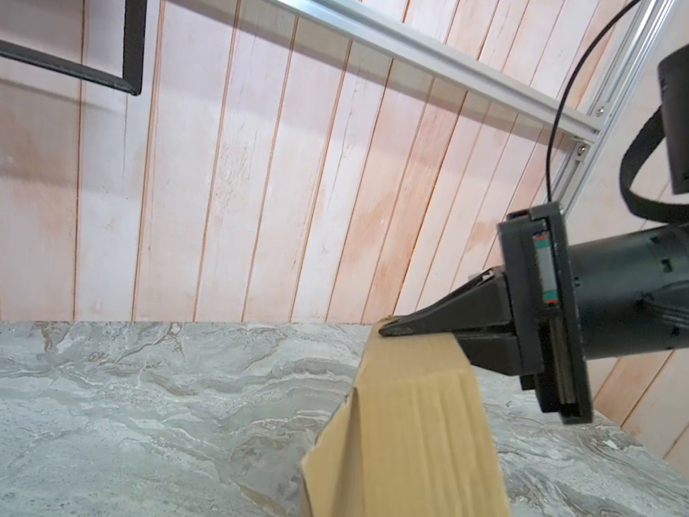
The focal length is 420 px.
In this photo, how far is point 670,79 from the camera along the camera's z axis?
0.205m

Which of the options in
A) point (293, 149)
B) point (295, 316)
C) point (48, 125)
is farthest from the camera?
point (295, 316)

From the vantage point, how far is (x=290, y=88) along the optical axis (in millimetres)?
529

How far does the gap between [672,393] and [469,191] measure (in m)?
0.431

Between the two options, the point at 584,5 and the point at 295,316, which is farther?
the point at 584,5

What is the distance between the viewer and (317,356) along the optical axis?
563 mm

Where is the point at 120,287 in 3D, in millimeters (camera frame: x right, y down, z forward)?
(-274, 34, 491)

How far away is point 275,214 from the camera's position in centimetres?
56.9

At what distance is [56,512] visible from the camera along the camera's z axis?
263 mm

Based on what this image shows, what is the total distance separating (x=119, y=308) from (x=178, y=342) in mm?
86

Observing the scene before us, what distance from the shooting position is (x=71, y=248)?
452 millimetres

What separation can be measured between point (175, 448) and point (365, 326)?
1.293ft

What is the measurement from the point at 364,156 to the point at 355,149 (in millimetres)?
18

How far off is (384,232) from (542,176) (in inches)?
13.63

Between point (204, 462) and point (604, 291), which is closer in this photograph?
point (604, 291)

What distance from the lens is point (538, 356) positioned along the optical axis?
0.206 meters

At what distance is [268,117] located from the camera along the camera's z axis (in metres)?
0.525

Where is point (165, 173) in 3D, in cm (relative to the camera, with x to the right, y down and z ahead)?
(-20.7, -8.9, 48.1)

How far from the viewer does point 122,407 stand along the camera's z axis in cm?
37.0

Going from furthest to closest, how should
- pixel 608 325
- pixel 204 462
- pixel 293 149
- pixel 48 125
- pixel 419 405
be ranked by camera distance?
1. pixel 293 149
2. pixel 48 125
3. pixel 204 462
4. pixel 608 325
5. pixel 419 405

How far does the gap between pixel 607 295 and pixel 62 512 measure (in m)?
0.360

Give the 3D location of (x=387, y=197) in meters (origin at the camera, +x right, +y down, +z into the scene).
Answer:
(0.061, -0.082, 0.657)

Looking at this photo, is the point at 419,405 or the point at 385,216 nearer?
the point at 419,405
